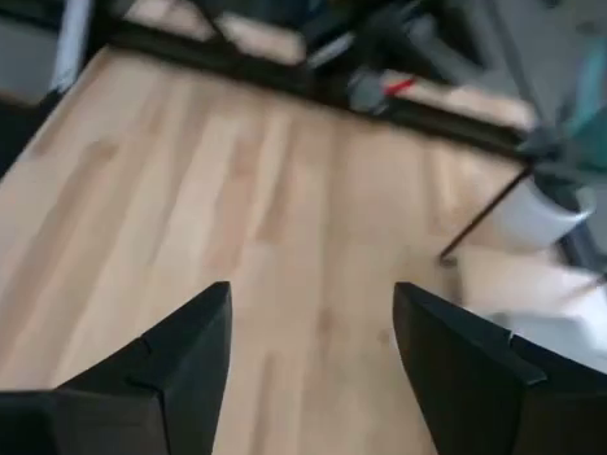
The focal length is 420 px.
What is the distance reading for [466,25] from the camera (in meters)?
0.340

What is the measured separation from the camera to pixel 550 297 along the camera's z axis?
500 mm

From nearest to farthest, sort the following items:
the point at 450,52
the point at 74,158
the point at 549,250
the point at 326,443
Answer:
the point at 450,52
the point at 326,443
the point at 74,158
the point at 549,250

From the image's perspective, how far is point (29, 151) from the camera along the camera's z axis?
1.577 feet

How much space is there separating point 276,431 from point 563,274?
1.289 ft

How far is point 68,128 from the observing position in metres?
0.516

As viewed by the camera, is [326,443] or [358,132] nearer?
[326,443]

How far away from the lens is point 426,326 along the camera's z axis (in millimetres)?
91

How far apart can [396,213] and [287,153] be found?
0.563 ft

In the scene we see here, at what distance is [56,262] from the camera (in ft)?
1.351

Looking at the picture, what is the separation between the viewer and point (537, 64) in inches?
121.59

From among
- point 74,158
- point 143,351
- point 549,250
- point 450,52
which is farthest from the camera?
point 549,250

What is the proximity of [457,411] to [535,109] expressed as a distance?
306.5 cm

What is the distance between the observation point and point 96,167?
494 mm

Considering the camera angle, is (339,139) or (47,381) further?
(339,139)

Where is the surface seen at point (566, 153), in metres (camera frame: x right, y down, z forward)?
(0.321, -0.091, 0.530)

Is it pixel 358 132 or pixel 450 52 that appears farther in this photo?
pixel 358 132

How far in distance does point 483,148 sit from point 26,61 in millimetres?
710

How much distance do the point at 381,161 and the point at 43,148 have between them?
454 millimetres

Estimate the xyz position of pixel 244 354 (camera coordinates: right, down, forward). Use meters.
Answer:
(-0.058, 0.124, 0.411)

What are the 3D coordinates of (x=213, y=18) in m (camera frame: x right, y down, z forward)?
(-0.132, -0.304, 0.606)

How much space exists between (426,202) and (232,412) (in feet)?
1.274

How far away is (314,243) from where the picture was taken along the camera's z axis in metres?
0.516
